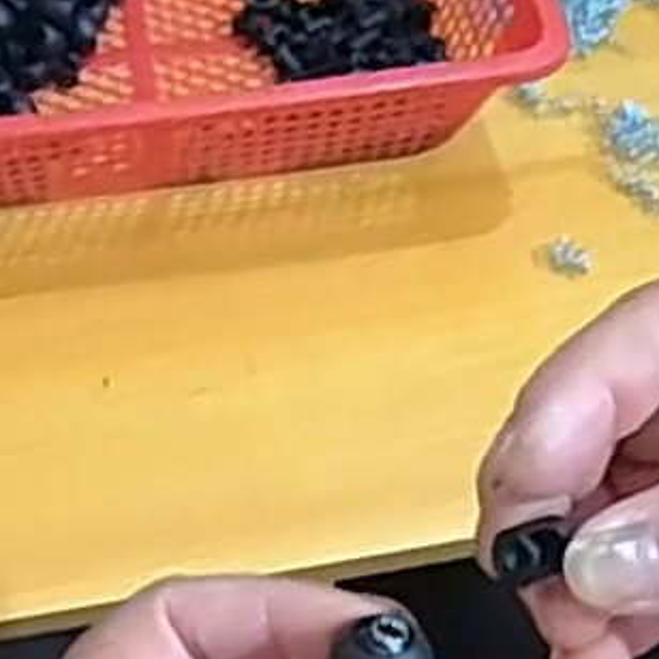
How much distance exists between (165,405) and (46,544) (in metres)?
0.069

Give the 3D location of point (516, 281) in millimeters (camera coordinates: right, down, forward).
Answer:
(73, -18, 554)

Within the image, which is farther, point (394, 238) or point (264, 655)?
point (394, 238)

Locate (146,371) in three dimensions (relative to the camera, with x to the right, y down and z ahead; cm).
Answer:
(-6.9, 1.6, 51.3)

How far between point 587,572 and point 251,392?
31.2cm

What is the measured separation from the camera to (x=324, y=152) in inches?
21.37

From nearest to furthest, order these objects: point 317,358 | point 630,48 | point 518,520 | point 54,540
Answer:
point 518,520 → point 54,540 → point 317,358 → point 630,48

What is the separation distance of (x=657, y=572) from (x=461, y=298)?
329 millimetres

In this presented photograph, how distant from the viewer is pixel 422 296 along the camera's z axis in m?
0.551

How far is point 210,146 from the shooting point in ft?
1.740

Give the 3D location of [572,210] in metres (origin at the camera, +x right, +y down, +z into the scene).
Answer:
(0.095, -0.046, 0.564)

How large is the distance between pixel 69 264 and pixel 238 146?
3.13 inches

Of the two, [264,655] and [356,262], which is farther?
[356,262]

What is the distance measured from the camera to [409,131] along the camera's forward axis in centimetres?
54.0

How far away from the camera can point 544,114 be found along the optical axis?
0.591m

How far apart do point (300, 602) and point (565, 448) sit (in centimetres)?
5.6

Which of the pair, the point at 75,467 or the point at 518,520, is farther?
the point at 75,467

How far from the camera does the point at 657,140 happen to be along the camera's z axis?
1.908 feet

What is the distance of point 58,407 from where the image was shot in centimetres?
49.9

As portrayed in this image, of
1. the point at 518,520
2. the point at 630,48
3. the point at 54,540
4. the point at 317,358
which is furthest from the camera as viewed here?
the point at 630,48

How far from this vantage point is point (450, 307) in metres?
0.551

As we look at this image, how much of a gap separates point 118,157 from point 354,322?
0.111 metres

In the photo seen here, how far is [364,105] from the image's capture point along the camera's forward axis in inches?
21.02
